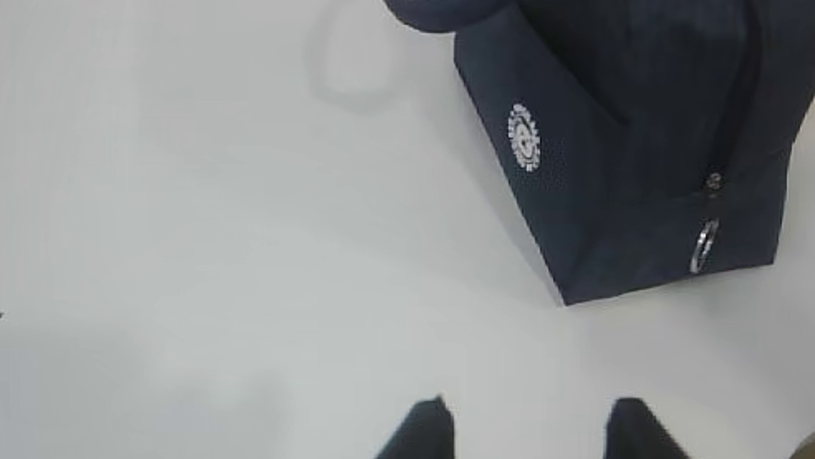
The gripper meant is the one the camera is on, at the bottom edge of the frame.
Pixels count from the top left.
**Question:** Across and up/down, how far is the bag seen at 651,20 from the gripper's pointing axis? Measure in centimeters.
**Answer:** Shift 5.1 centimeters to the right and 3.9 centimeters up.

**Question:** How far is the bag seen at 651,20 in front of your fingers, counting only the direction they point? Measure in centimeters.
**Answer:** 23.2 centimeters more.

